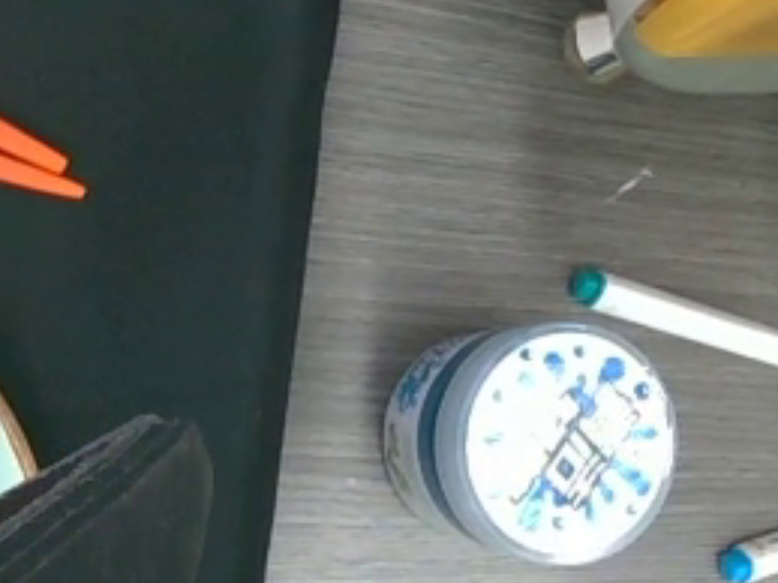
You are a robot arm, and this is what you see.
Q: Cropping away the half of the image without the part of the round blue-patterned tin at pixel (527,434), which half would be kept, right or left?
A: Right.
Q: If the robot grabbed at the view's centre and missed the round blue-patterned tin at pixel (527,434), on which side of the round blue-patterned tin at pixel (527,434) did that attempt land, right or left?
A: Left.
